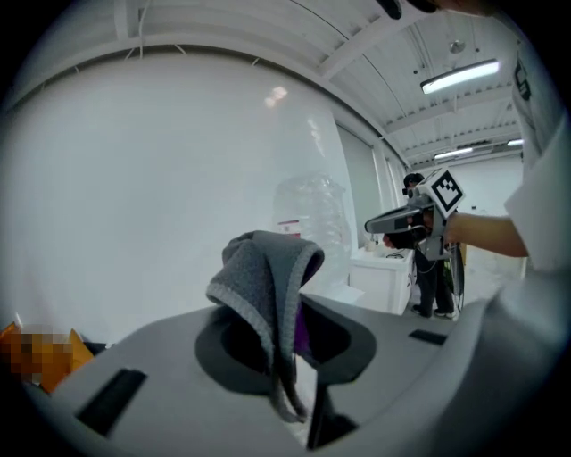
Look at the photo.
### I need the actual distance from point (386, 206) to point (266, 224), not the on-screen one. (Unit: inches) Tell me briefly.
Looks like 96.9 inches.

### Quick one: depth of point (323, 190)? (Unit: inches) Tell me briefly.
Somewhere near 17.5 inches.

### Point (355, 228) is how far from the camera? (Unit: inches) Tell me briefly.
About 49.6 inches from the camera.

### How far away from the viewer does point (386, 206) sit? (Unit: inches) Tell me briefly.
Maybe 85.0 inches.

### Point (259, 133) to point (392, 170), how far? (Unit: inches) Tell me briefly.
About 130.6 inches apart.

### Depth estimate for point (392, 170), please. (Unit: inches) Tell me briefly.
100.8 inches, roughly.

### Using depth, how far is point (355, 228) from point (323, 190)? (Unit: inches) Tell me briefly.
About 39.6 inches, straight-line.

